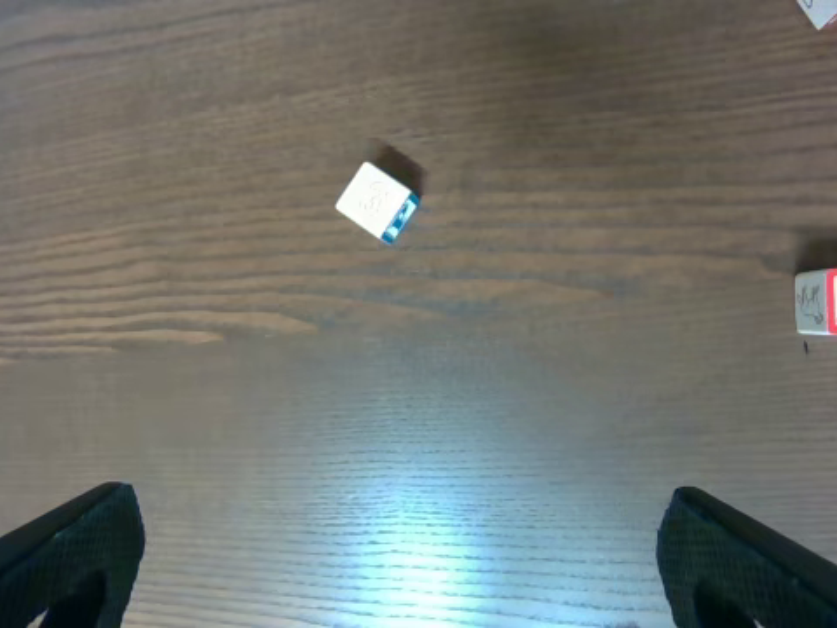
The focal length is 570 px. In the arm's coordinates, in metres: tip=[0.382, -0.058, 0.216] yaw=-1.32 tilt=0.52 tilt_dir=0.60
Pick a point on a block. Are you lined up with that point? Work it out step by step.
Block: pixel (377, 203)
Where the gripper would land: (470, 389)
Offset right in the image ≈ -0.047 m
Offset up in the image ≈ 0.099 m
Image right, in the arm's axes = (cos(yaw), sin(yaw)) = (cos(-1.32), sin(-1.32)) = (0.248, -0.969)
Image up, in the arm's axes = (-sin(yaw), cos(yaw)) = (0.969, 0.248)
Move = offset right · image right + offset up · image up = -0.047 · (0.248, -0.969) + 0.099 · (0.969, 0.248) = (0.084, 0.070) m
Goal = tip + move = (0.382, -0.058) + (0.084, 0.070) = (0.466, 0.012) m
Distance to move = √(0.084² + 0.070²) = 0.109 m
Lined up (within 0.02 m)? 0.109 ≥ 0.02, so no
